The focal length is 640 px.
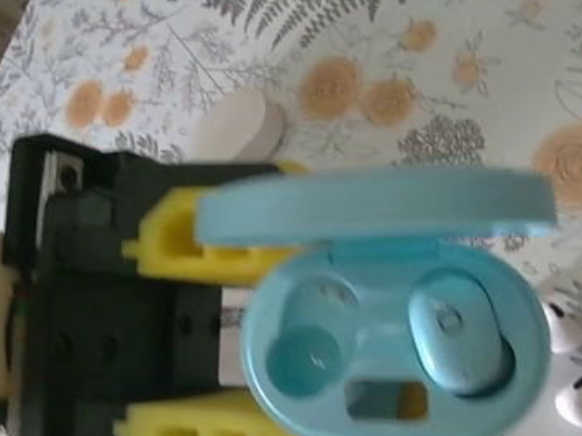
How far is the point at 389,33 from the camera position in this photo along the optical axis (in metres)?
0.363

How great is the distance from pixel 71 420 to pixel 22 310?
0.096ft

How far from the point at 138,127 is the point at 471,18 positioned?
0.234 m

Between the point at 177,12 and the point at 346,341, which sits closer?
the point at 346,341

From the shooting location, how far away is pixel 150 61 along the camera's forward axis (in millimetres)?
468

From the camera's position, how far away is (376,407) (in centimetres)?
11.9

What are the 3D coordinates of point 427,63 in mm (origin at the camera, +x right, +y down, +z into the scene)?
(72, -81, 343)

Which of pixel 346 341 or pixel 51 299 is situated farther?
pixel 51 299

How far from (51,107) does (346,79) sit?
10.54 inches

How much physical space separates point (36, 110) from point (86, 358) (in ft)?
1.389

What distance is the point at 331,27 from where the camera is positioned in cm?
38.6

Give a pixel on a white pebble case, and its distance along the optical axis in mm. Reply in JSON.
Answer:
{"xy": [243, 125], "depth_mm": 365}

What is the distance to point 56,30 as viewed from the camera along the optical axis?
549 mm

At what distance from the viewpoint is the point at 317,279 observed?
0.125m

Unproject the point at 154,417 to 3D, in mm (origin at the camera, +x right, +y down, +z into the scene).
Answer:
(-29, 43, 135)

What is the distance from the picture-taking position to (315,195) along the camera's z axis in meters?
0.090

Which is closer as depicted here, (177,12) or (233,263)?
(233,263)

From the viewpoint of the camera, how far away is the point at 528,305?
0.372 feet
